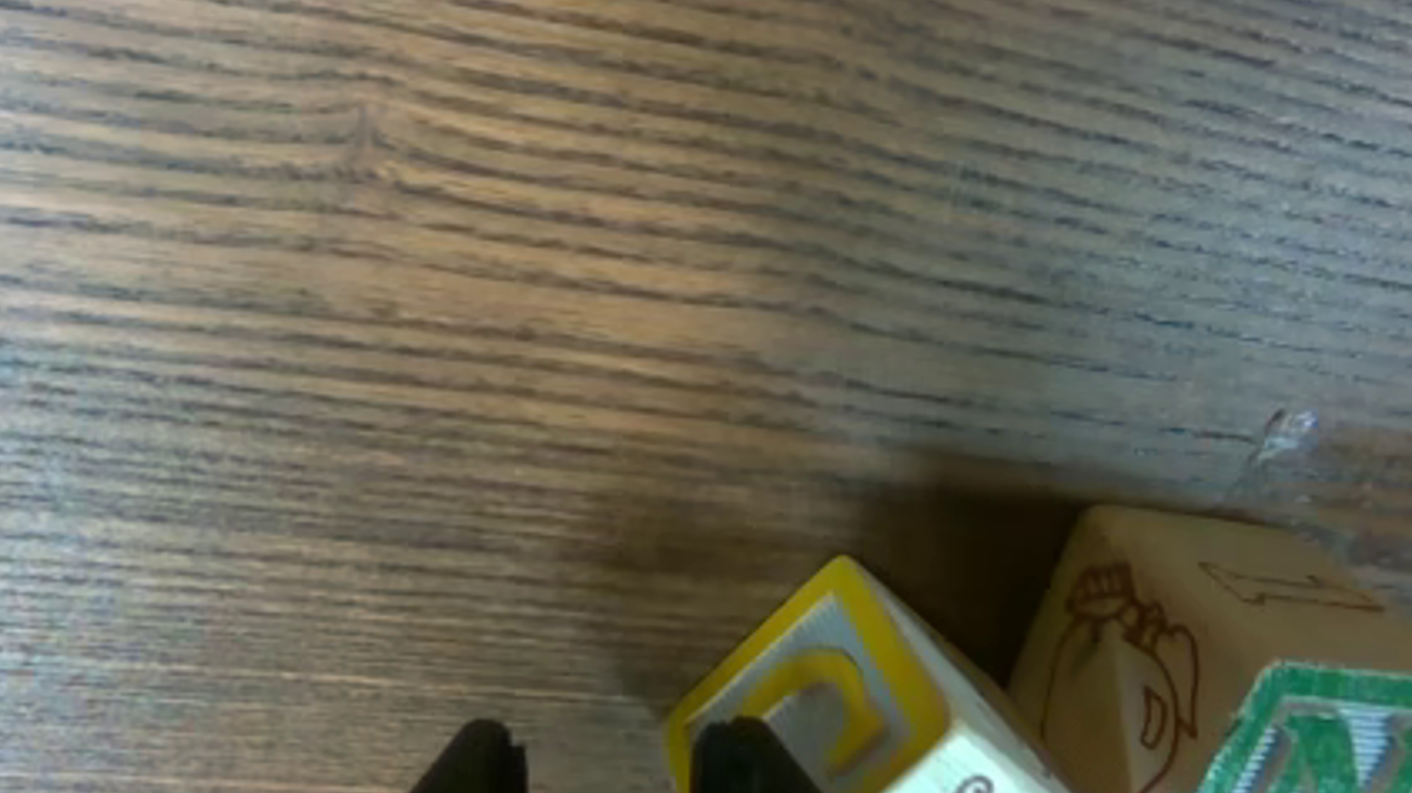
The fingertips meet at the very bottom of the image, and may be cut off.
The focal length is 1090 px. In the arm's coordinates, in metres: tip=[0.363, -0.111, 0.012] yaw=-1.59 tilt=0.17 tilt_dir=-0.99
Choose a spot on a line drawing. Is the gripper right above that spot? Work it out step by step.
Line drawing: at (1159, 637)
Going straight down, the gripper lands at: (585, 623)
Offset right in the picture ≈ 0.055 m
Offset up in the picture ≈ 0.005 m
Picture right, in the arm's axes = (cos(yaw), sin(yaw)) = (cos(-1.59), sin(-1.59)) = (-0.019, -1.000)
Picture up, in the arm's axes = (-sin(yaw), cos(yaw)) = (1.000, -0.019)
Move = offset right × picture right + offset up × picture up = 0.055 × (-0.019, -1.000) + 0.005 × (1.000, -0.019) = (0.004, -0.055) m
New position = tip + move = (0.363, -0.111) + (0.004, -0.055) = (0.367, -0.166) m
Length of the move = √(0.004² + (-0.055)²) = 0.055 m
Lined up (within 0.02 m)? 0.055 ≥ 0.02, so no
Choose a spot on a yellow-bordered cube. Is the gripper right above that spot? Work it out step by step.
Yellow-bordered cube: at (841, 741)
Going straight down, the gripper lands at: (585, 623)
Offset right in the picture ≈ 0.022 m
Offset up in the picture ≈ -0.002 m
Picture right, in the arm's axes = (cos(yaw), sin(yaw)) = (cos(-1.59), sin(-1.59)) = (-0.019, -1.000)
Picture up, in the arm's axes = (-sin(yaw), cos(yaw)) = (1.000, -0.019)
Move = offset right × picture right + offset up × picture up = 0.022 × (-0.019, -1.000) + (-0.002) × (1.000, -0.019) = (-0.002, -0.022) m
New position = tip + move = (0.363, -0.111) + (-0.002, -0.022) = (0.361, -0.133) m
Length of the move = √((-0.002)² + (-0.022)²) = 0.022 m
Lined up (within 0.02 m)? 0.022 ≥ 0.02, so no
